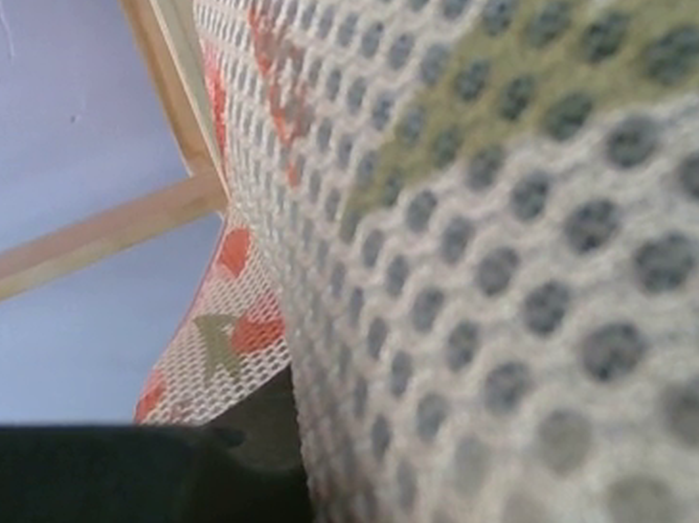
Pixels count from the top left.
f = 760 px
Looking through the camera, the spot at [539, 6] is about 0.048 m away.
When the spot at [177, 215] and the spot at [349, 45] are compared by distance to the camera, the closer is the spot at [349, 45].
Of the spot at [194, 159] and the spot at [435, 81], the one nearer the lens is the spot at [435, 81].
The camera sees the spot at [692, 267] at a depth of 0.037 m.
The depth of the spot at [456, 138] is 0.053 m.
